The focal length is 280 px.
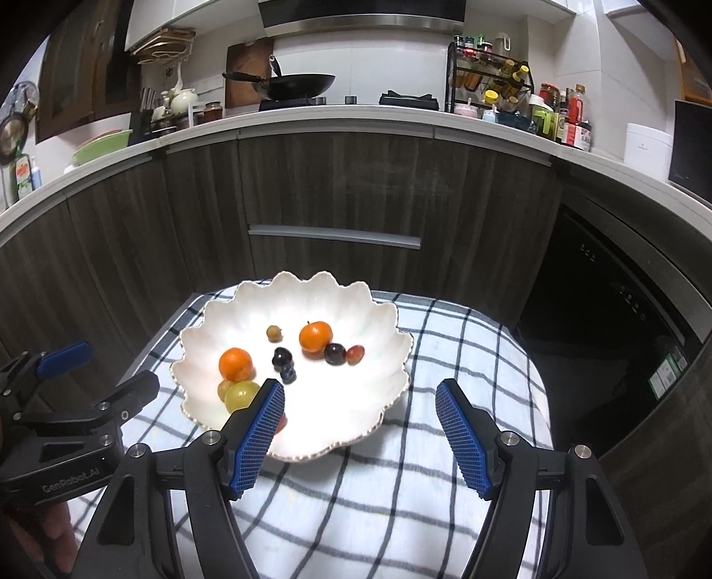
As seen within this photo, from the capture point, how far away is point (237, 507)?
191 millimetres

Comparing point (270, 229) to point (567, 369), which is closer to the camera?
point (567, 369)

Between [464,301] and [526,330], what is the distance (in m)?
0.243

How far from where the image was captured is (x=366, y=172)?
73.7 cm

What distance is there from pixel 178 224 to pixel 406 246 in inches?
35.45

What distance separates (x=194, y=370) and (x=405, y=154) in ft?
2.293

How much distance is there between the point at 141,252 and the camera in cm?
79.9

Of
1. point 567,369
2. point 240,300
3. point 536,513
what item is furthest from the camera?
point 567,369

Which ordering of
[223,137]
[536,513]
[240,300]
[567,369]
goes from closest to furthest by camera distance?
[536,513]
[240,300]
[567,369]
[223,137]

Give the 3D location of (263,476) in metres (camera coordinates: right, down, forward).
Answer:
(-0.097, 0.190, 0.225)

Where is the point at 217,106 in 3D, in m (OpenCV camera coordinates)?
(-0.715, -0.959, 1.069)

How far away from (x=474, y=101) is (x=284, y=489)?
4.505 ft

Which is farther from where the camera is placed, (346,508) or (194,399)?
(194,399)

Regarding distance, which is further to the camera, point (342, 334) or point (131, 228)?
point (131, 228)

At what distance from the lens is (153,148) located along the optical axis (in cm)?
71.2

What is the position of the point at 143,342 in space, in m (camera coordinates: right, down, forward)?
(-0.842, 0.190, 0.837)

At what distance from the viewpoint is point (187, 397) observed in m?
0.234

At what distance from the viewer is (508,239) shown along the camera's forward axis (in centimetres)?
75.1

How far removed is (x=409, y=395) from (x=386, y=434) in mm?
61

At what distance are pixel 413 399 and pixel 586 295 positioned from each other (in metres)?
0.516

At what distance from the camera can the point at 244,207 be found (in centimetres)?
86.4

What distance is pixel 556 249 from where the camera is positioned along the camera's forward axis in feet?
2.089

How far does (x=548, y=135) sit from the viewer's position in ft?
2.189
